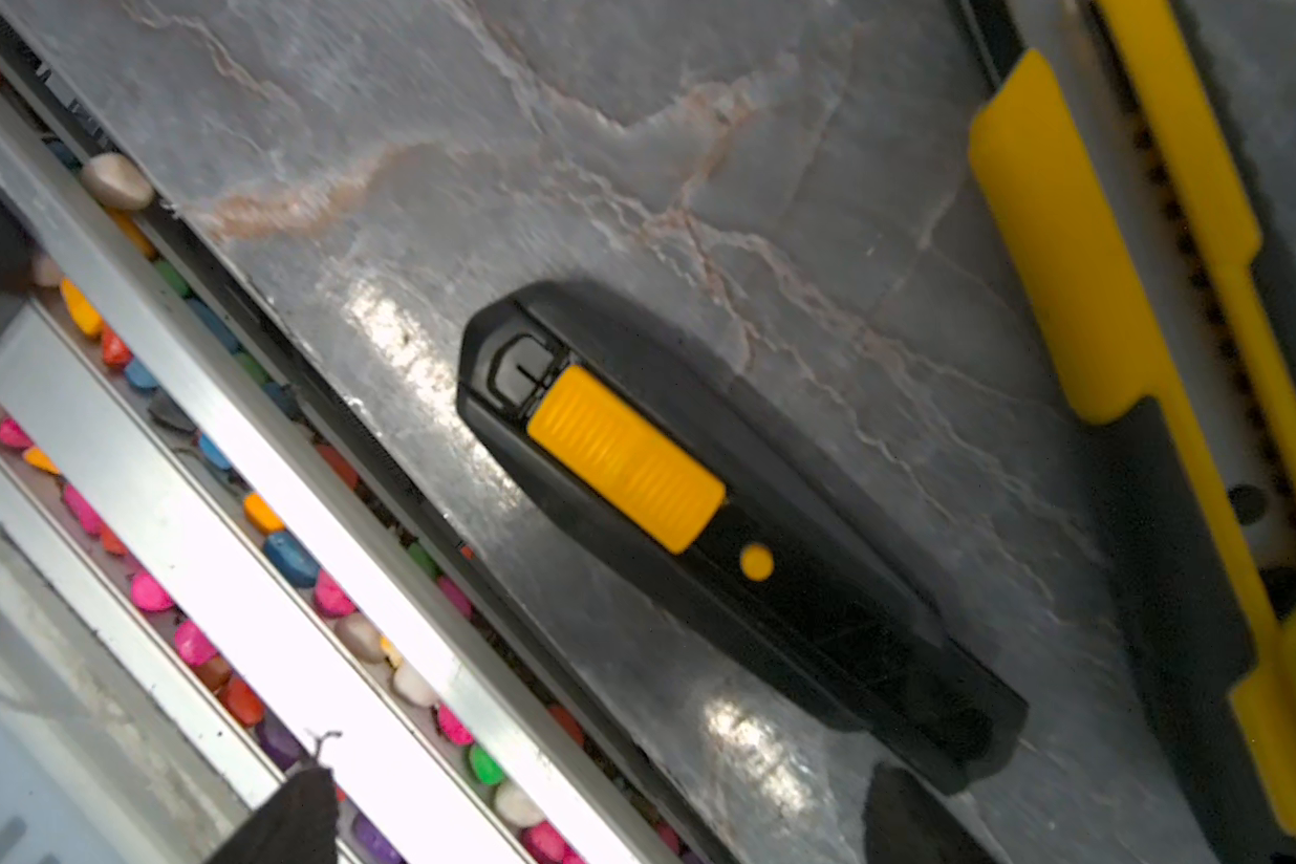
If the arm is centered on the long yellow-and-black cutter and needs to be centered on the yellow slider, does it move right or left in the camera view?
Answer:
Left
If you stuck a marker halfway between the yellow slider and the long yellow-and-black cutter, which side of the marker would the yellow slider be on, right or left?
Answer:
Left
